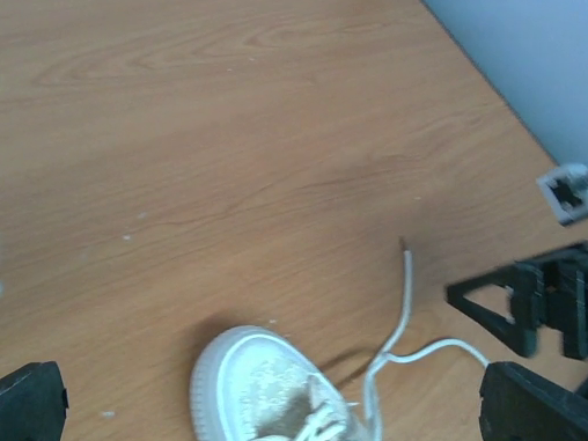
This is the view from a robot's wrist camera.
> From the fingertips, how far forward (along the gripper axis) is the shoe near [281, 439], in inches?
5.4
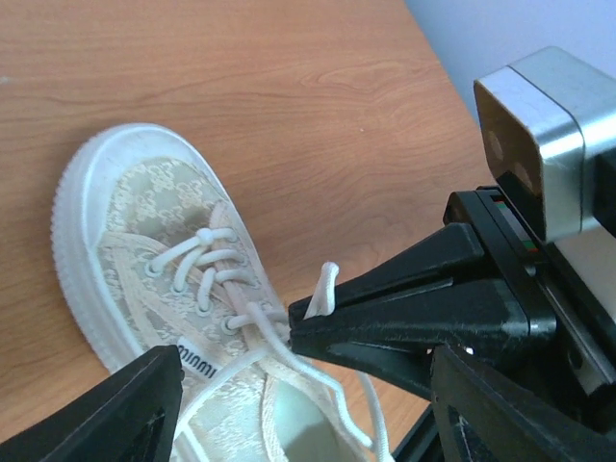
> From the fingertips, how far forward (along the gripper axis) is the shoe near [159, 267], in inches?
3.5
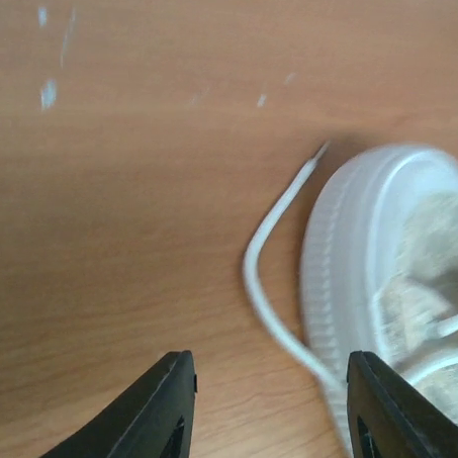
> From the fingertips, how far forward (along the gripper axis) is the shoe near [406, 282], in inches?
2.6
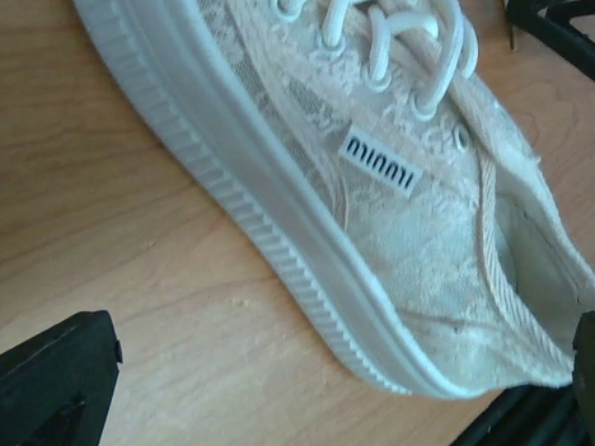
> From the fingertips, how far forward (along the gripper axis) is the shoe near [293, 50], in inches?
2.4
